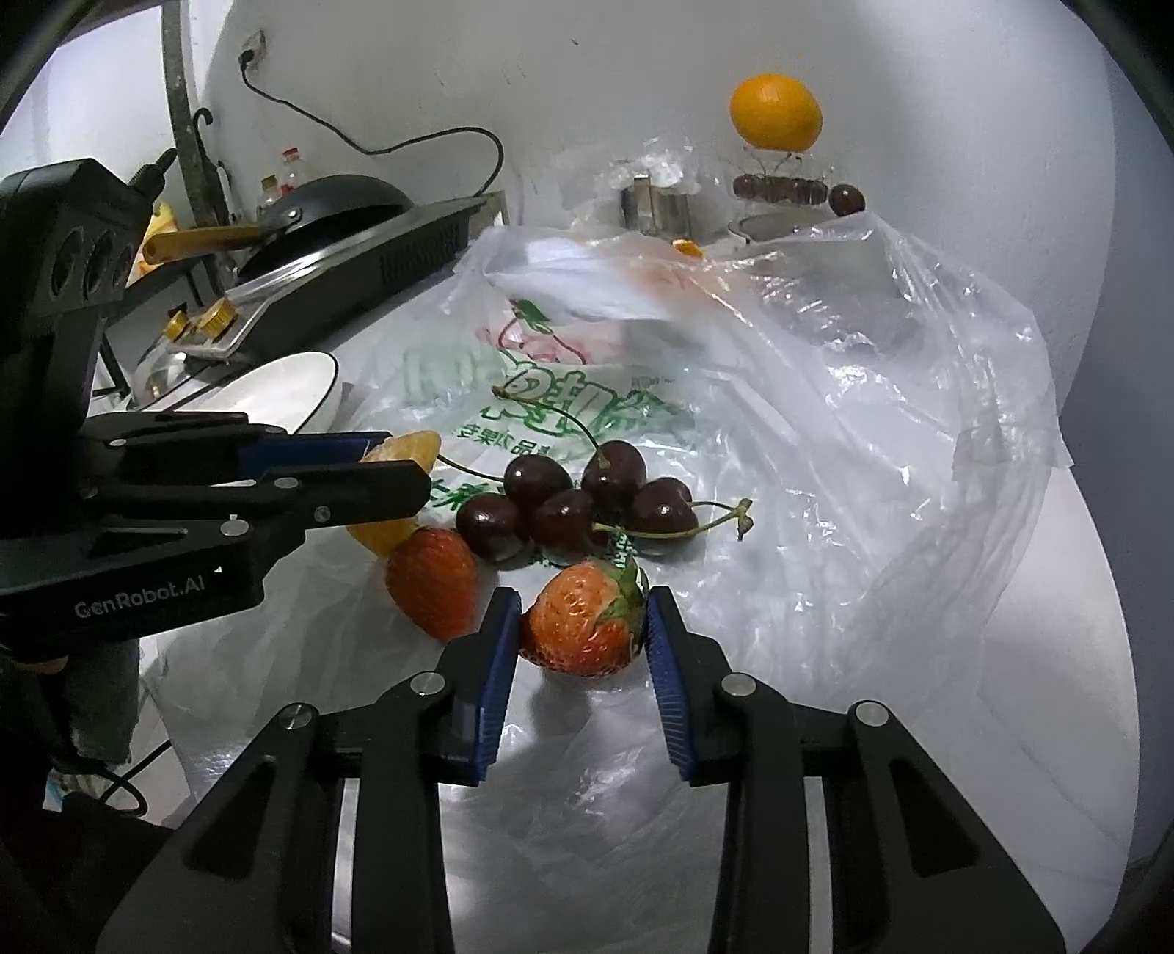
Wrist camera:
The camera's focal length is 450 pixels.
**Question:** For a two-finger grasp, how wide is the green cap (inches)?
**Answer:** About 1.2 inches.

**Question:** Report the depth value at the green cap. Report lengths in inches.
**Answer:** That's 4.1 inches.

